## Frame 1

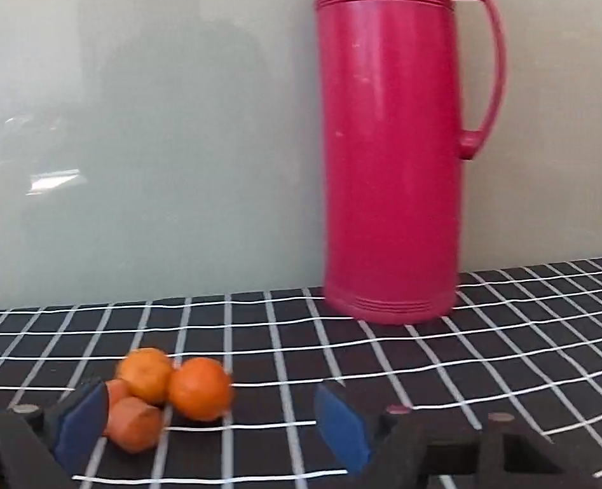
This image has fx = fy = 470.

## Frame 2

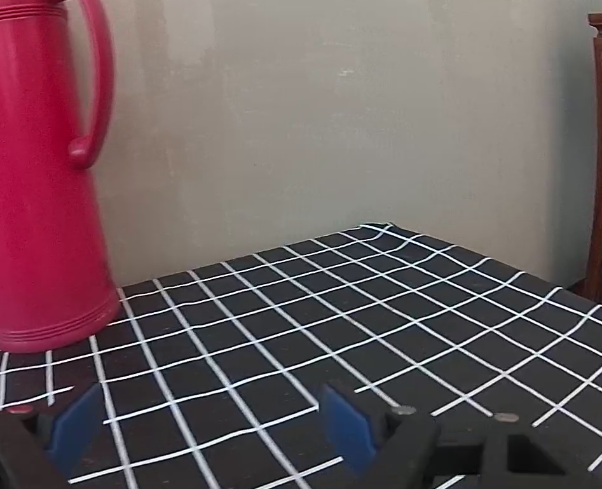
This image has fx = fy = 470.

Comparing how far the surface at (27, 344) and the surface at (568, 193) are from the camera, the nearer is the surface at (27, 344).
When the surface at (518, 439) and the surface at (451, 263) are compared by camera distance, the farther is the surface at (451, 263).
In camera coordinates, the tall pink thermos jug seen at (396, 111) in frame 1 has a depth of 36.5 centimeters.
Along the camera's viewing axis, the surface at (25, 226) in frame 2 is 31.8 centimeters out.
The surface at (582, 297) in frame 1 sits 43.9 centimeters from the camera.
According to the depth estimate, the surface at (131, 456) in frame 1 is 23.7 centimeters from the camera.
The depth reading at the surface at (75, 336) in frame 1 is 37.7 centimeters.
